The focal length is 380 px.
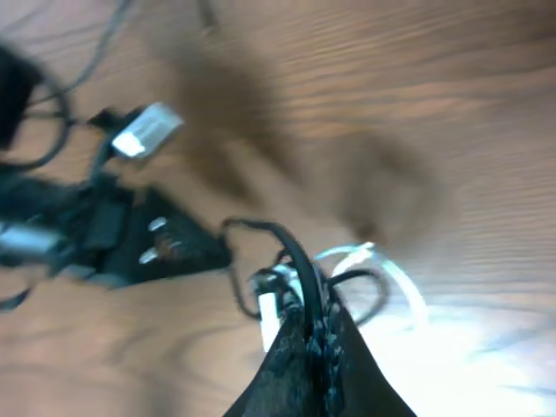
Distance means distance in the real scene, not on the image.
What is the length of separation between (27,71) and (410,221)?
309 mm

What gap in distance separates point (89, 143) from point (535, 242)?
0.528 m

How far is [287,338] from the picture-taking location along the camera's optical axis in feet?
0.249

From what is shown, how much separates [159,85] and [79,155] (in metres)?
0.157

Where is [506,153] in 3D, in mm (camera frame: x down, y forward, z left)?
(-47, 301, -193)

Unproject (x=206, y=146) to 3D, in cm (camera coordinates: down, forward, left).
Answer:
(-7.1, 43.7, 8.0)

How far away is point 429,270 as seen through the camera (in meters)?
0.325

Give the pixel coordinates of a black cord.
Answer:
[290, 242]

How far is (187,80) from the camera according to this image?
45.3 cm

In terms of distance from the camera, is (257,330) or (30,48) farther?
(30,48)

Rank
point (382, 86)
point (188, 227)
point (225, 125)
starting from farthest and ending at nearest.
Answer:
point (225, 125) → point (382, 86) → point (188, 227)

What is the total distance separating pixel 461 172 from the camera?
0.316 metres

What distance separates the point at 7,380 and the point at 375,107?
2.082 feet

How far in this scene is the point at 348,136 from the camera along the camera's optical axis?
0.363 metres

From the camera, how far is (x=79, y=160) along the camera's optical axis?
528mm

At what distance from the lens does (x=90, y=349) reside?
0.505m

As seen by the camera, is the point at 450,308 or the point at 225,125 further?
the point at 225,125

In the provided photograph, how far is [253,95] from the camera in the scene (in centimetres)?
41.2
